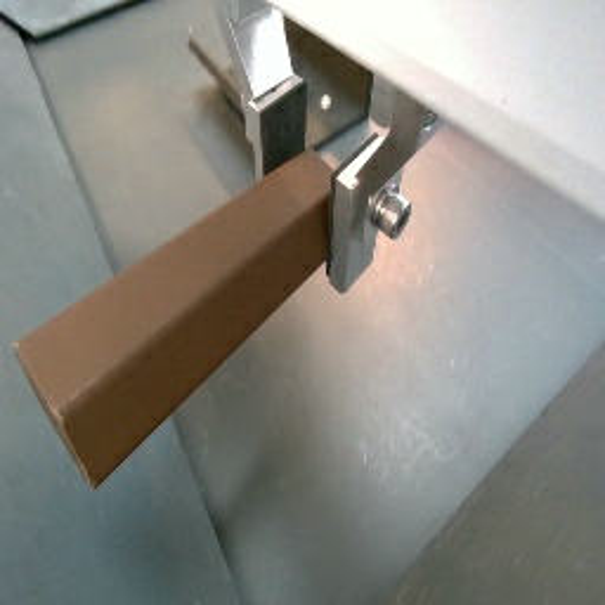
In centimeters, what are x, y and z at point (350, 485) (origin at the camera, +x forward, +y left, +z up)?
(18.2, -2.7, -6.8)

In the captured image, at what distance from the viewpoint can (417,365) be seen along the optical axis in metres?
0.210

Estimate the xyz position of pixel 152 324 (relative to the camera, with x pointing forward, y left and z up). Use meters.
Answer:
(0.089, 0.034, -0.004)

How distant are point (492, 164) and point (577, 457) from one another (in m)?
0.186

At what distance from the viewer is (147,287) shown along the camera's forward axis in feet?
0.311

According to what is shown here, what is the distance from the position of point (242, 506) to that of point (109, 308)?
0.388ft

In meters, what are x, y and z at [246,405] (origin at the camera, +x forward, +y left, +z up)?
(0.203, 0.027, -0.043)

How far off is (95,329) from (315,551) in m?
0.130

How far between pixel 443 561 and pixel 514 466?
0.050 metres

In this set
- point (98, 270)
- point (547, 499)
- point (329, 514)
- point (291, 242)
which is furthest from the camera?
point (98, 270)

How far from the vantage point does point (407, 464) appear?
0.186m

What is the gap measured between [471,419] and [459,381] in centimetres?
1.7

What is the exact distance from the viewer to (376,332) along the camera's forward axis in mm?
221

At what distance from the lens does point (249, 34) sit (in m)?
0.119

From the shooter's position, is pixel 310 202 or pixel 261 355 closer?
pixel 310 202

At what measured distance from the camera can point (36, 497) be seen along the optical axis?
0.429ft

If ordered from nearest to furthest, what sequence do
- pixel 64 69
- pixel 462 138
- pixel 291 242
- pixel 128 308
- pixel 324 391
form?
pixel 128 308, pixel 291 242, pixel 324 391, pixel 462 138, pixel 64 69

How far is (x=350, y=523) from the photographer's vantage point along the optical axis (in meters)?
0.175

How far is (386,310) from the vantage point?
0.228m

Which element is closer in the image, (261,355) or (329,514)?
(329,514)

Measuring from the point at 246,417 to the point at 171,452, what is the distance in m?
0.041

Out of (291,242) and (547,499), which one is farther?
(547,499)

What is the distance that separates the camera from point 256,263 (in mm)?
106
